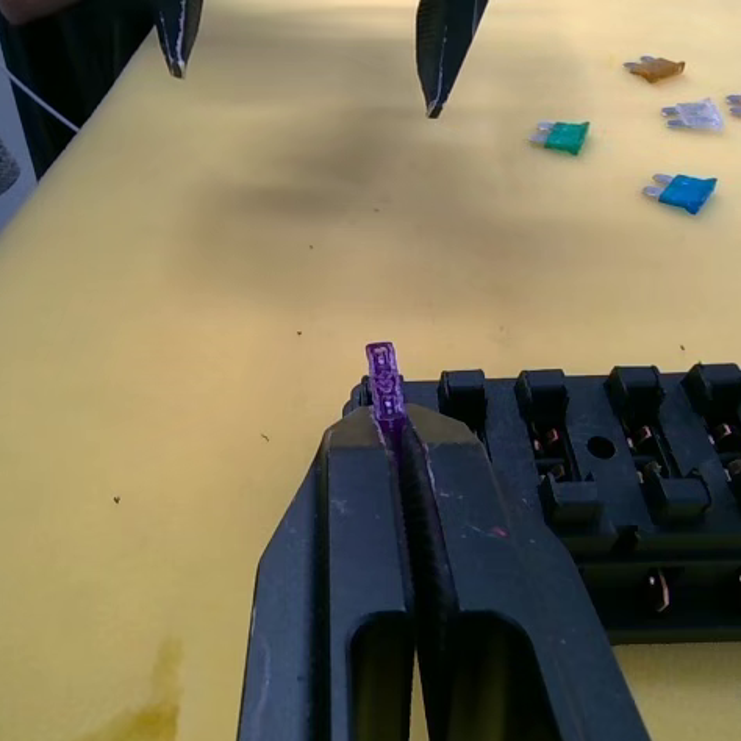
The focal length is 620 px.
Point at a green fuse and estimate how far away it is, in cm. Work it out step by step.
Pixel: (565, 136)
Edge pixels: (532, 138), (585, 138)
Size in the image = 585 - 532 = 53 px
Real size ≈ 1.9 cm
Distance = focal length × real size / size in the image = 620 × 1.9 / 53 = 22.2 cm
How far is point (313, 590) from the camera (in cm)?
6.1
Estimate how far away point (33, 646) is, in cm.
11.7
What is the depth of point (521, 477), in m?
0.12
